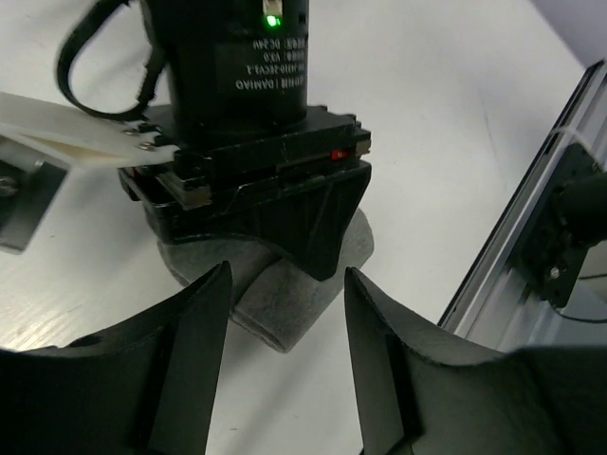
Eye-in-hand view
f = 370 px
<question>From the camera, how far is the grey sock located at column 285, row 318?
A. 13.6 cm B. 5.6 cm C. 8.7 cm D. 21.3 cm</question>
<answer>D. 21.3 cm</answer>
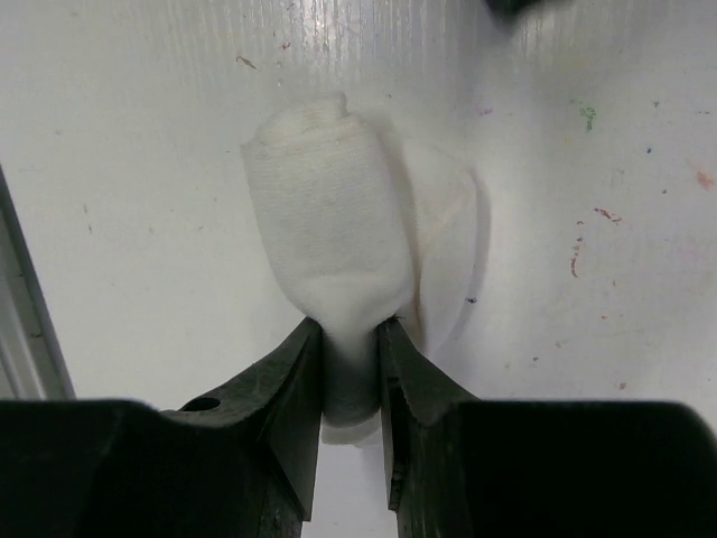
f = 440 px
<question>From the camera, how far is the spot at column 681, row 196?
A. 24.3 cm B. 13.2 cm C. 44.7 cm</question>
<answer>B. 13.2 cm</answer>
